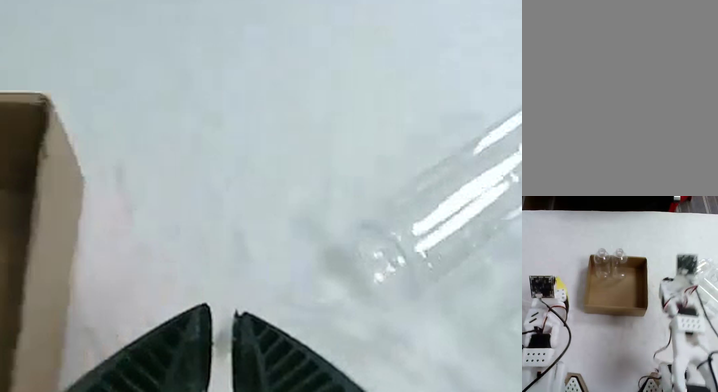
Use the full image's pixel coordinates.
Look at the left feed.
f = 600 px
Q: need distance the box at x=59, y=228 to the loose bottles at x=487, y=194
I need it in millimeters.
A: Around 159 mm, point to point.
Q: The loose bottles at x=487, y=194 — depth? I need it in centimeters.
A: 23.7 cm, roughly.
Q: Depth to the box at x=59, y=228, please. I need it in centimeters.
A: Roughly 19.6 cm.
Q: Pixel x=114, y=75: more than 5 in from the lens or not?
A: yes
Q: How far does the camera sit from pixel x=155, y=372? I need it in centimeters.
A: Approximately 11.2 cm.
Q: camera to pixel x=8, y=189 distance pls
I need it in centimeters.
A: Depth: 23.0 cm.
